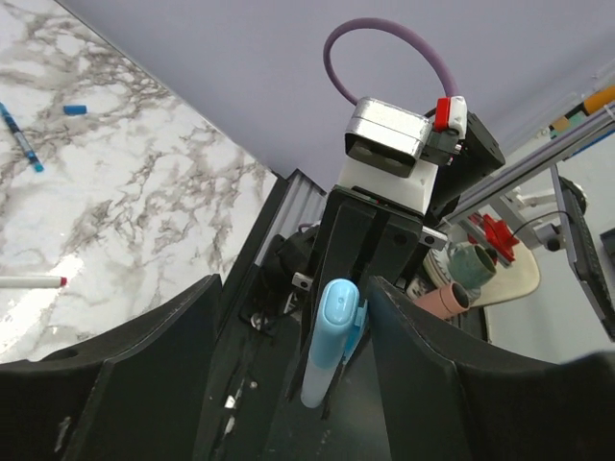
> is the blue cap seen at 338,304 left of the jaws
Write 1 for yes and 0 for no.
0
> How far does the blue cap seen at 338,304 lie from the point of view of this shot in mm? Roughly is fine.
132
